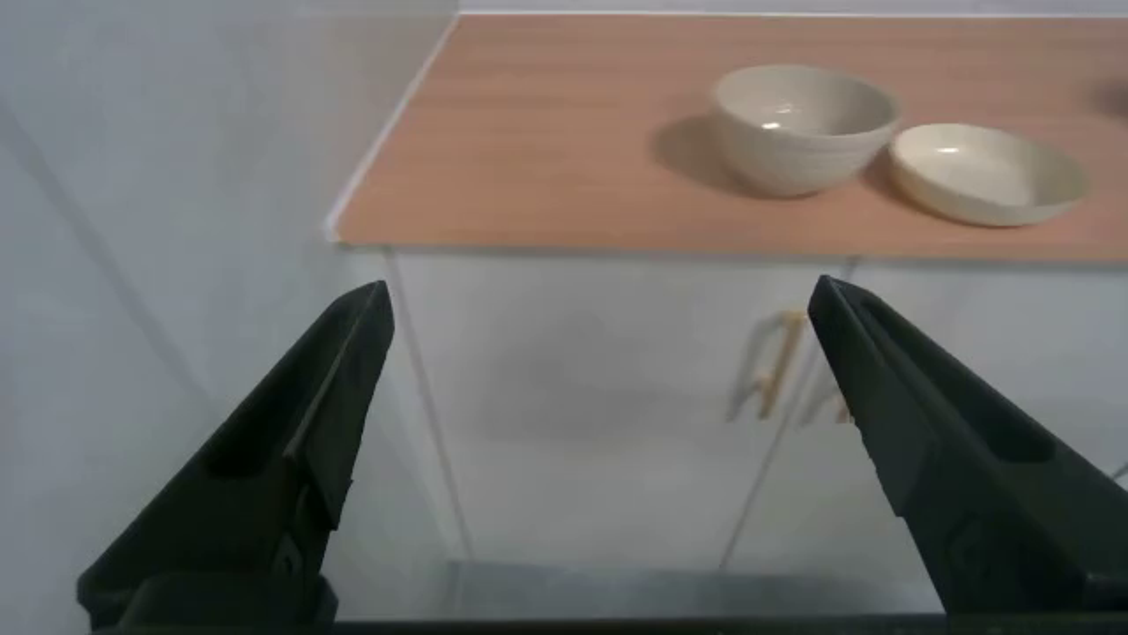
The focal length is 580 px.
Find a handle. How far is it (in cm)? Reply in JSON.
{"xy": [769, 385], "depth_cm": 51.4}
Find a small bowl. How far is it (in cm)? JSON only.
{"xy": [778, 147], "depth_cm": 38.4}
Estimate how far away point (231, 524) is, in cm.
7.0
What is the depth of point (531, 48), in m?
0.70
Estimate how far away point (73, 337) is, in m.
0.25
